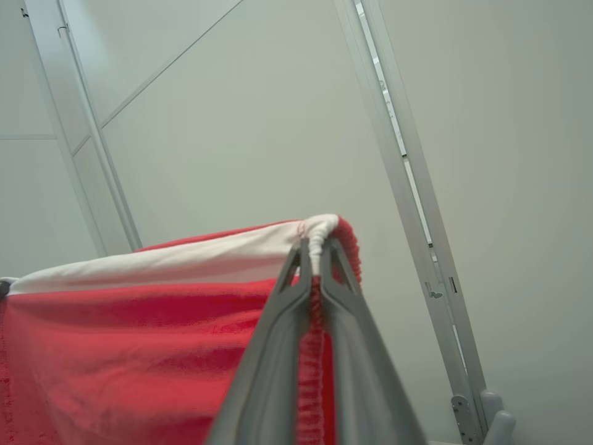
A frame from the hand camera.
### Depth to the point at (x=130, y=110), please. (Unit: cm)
103.8 cm.

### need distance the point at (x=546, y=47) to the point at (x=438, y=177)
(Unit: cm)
24.2 cm.

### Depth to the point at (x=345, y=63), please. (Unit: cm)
59.2 cm.

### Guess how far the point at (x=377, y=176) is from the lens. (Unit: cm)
60.5 cm.

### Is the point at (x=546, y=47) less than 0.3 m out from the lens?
No.

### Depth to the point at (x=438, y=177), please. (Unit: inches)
21.5 in.

